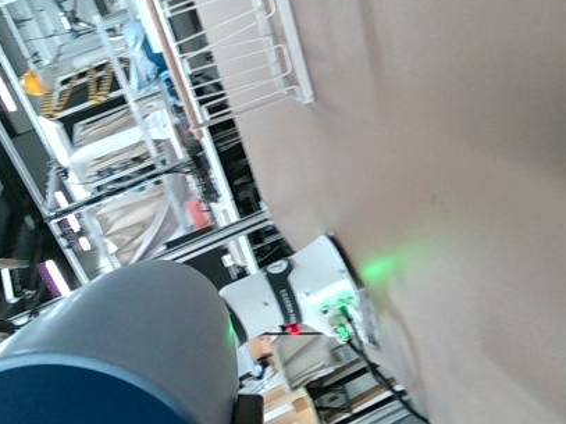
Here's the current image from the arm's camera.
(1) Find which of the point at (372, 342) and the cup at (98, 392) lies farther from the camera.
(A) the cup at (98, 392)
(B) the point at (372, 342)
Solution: B
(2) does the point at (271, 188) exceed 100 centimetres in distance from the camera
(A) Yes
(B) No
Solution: A
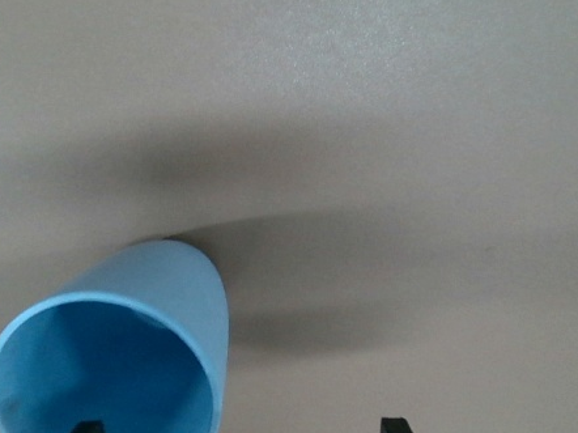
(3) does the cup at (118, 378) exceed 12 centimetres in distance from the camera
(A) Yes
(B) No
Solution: A
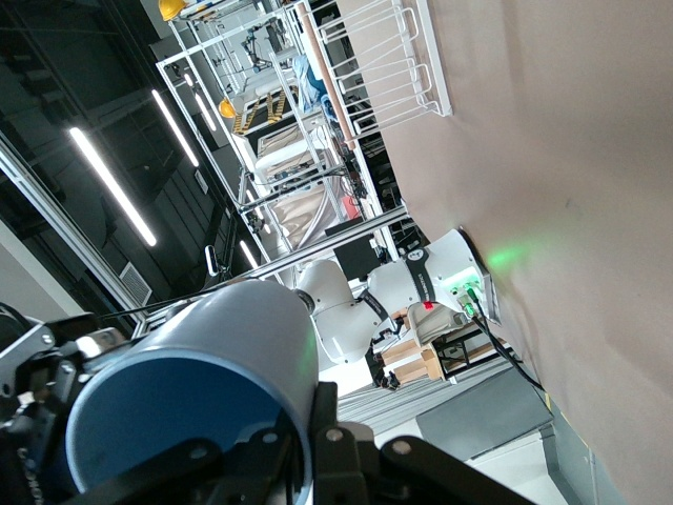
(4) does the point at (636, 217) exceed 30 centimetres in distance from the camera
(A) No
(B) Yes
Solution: B
